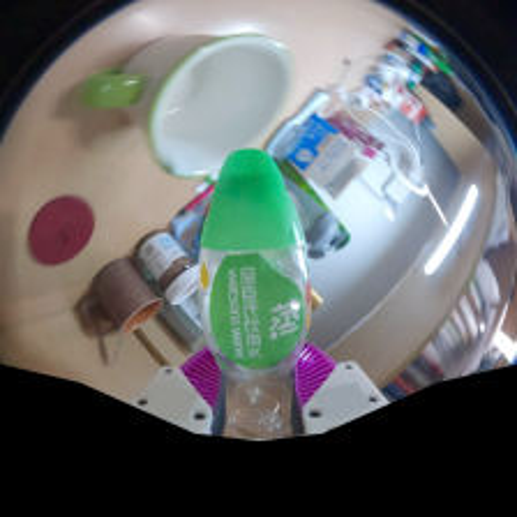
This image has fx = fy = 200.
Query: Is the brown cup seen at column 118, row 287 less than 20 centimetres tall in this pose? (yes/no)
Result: Yes.
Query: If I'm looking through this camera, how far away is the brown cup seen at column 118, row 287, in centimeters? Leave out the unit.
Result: 23.3
